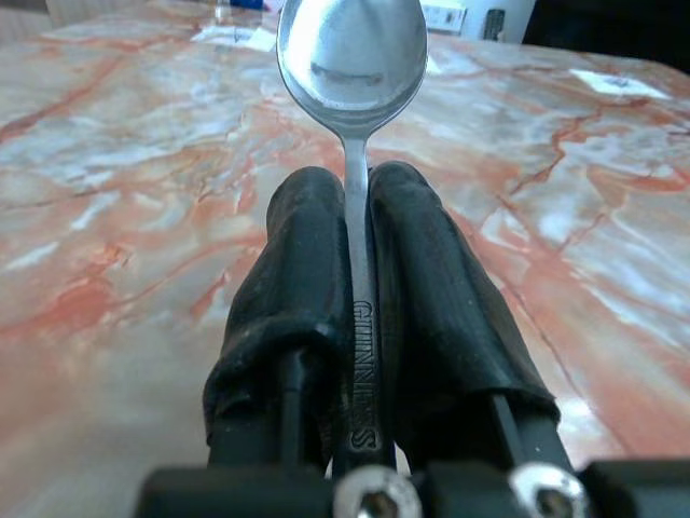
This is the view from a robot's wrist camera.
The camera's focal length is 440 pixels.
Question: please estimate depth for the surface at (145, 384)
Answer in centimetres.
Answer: 15.7

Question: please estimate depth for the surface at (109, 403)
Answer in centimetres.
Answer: 15.0

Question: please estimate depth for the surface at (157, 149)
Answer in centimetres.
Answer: 30.5

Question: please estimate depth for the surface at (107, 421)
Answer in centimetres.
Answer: 14.4

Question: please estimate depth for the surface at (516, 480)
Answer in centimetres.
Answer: 5.8

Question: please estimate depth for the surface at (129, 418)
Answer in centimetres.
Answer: 14.6

